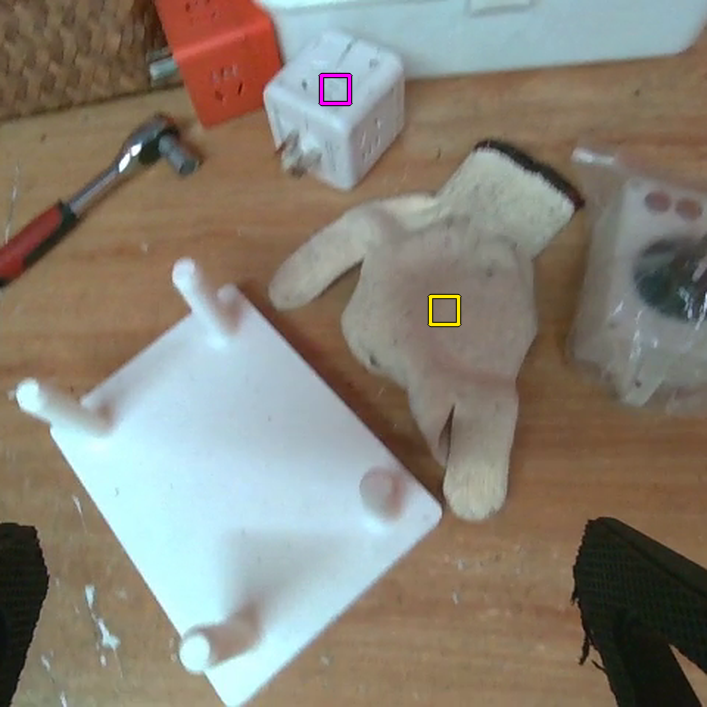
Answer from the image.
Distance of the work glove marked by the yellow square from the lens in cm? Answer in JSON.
{"result_cm": 27.2}

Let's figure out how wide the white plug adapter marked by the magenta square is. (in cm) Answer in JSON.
{"result_cm": 8.2}

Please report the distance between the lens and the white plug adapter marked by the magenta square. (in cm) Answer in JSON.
{"result_cm": 29.4}

